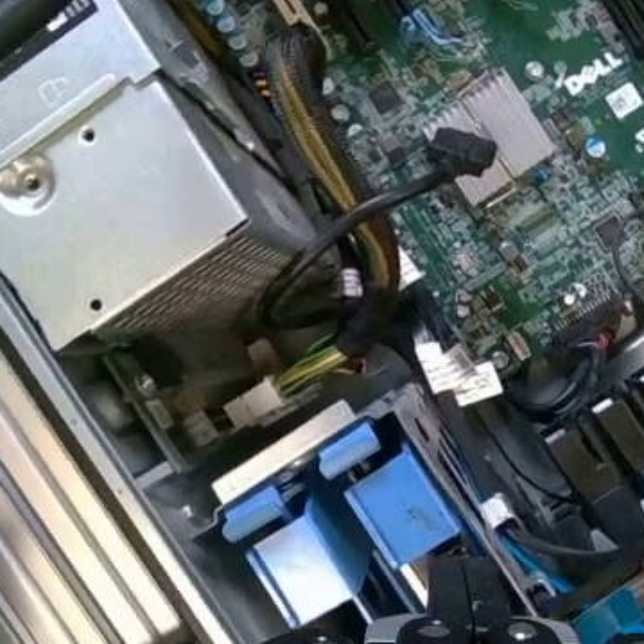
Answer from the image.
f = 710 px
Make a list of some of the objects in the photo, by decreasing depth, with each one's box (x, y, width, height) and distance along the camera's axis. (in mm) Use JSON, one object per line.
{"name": "black cable connector", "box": [425, 127, 74, 52], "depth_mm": 261}
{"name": "blue drive bracket", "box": [246, 497, 125, 131], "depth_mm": 194}
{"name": "blue drive bracket", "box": [346, 448, 115, 121], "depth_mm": 192}
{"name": "blue drive bracket", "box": [222, 486, 67, 56], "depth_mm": 187}
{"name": "blue drive bracket", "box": [318, 422, 62, 59], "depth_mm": 186}

